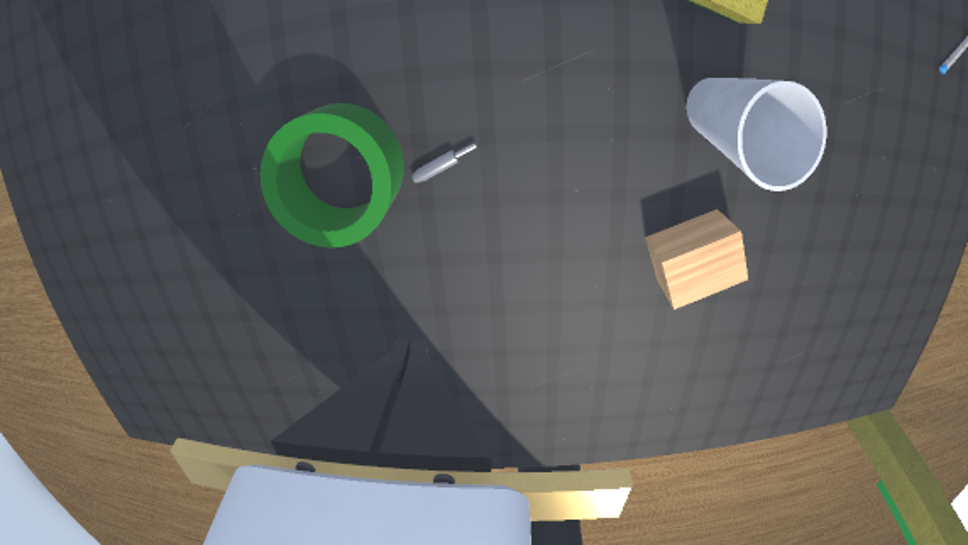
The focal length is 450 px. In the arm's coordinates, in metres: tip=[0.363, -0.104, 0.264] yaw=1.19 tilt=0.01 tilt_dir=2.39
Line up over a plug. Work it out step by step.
Plug: pixel (439, 165)
Spot straight below the gripper: (459, 166)
Error right in the picture ≈ -0.015 m
Error up in the picture ≈ 0.005 m
Picture right, in the arm's axes = (cos(yaw), sin(yaw)) = (cos(1.19), sin(1.19)) = (0.372, 0.928)
Picture up, in the arm's axes = (-sin(yaw), cos(yaw)) = (-0.928, 0.372)
Move = error right × picture right + error up × picture up = -0.015 × (0.372, 0.928) + 0.005 × (-0.928, 0.372) = (-0.010, -0.012) m
Target = tip + move = (0.363, -0.104) + (-0.010, -0.012) = (0.353, -0.116) m
Length of the move = √((-0.010)² + (-0.012)²) = 0.016 m
Already lined up (within 0.02 m)? 0.016 < 0.02, so yes
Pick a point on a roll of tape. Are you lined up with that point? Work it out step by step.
Roll of tape: pixel (298, 195)
Spot straight below the gripper: (459, 166)
Error right in the picture ≈ -0.129 m
Error up in the picture ≈ -0.014 m
Picture right, in the arm's axes = (cos(yaw), sin(yaw)) = (cos(1.19), sin(1.19)) = (0.372, 0.928)
Picture up, in the arm's axes = (-sin(yaw), cos(yaw)) = (-0.928, 0.372)
Move = error right × picture right + error up × picture up = -0.129 × (0.372, 0.928) + (-0.014) × (-0.928, 0.372) = (-0.035, -0.125) m
Target = tip + move = (0.363, -0.104) + (-0.035, -0.125) = (0.328, -0.229) m
Length of the move = √((-0.035)² + (-0.125)²) = 0.130 m
Lined up (within 0.02 m)? 0.130 ≥ 0.02, so no
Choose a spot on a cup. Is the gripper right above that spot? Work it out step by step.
Cup: pixel (769, 127)
Spot straight below the gripper: (459, 166)
Error right in the picture ≈ 0.230 m
Error up in the picture ≈ 0.057 m
Picture right, in the arm's axes = (cos(yaw), sin(yaw)) = (cos(1.19), sin(1.19)) = (0.372, 0.928)
Picture up, in the arm's axes = (-sin(yaw), cos(yaw)) = (-0.928, 0.372)
Move = error right × picture right + error up × picture up = 0.230 × (0.372, 0.928) + 0.057 × (-0.928, 0.372) = (0.033, 0.235) m
Target = tip + move = (0.363, -0.104) + (0.033, 0.235) = (0.396, 0.131) m
Length of the move = √(0.033² + 0.235²) = 0.237 m
Lined up (within 0.02 m)? 0.237 ≥ 0.02, so no
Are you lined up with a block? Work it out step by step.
Block: pixel (698, 258)
Spot straight below the gripper: (459, 166)
Error right in the picture ≈ 0.190 m
Error up in the picture ≈ -0.053 m
Picture right, in the arm's axes = (cos(yaw), sin(yaw)) = (cos(1.19), sin(1.19)) = (0.372, 0.928)
Picture up, in the arm's axes = (-sin(yaw), cos(yaw)) = (-0.928, 0.372)
Move = error right × picture right + error up × picture up = 0.190 × (0.372, 0.928) + (-0.053) × (-0.928, 0.372) = (0.120, 0.157) m
Target = tip + move = (0.363, -0.104) + (0.120, 0.157) = (0.483, 0.053) m
Length of the move = √(0.120² + 0.157²) = 0.198 m
Lined up (within 0.02 m)? 0.198 ≥ 0.02, so no
